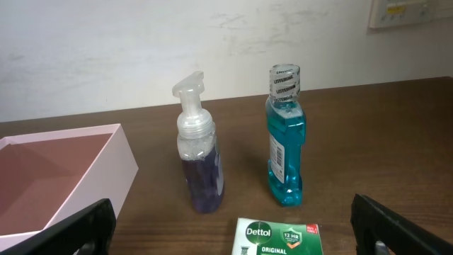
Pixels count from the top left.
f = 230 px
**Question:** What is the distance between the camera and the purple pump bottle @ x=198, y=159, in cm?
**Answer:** 25.7 cm

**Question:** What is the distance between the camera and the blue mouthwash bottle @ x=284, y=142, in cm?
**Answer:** 24.4 cm

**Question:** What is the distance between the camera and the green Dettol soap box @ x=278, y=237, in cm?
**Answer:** 23.1 cm

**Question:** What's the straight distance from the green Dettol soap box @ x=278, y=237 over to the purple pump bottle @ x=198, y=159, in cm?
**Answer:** 11.5 cm

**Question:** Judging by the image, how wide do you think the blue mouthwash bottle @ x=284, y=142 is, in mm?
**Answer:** 39 mm

